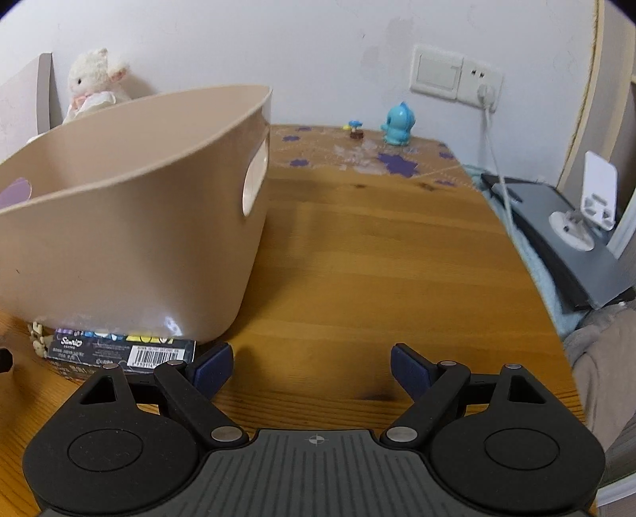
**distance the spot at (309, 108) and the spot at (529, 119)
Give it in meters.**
I'd say 0.439 m.

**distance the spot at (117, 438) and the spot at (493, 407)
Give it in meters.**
I'd say 0.090 m.

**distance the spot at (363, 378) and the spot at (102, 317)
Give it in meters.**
I'd say 0.153 m.

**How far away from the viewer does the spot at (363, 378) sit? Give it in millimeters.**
It's roughly 163 mm from the lens.

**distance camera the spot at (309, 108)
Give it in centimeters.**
Roughly 47.0 cm.

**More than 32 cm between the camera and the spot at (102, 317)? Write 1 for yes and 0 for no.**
0

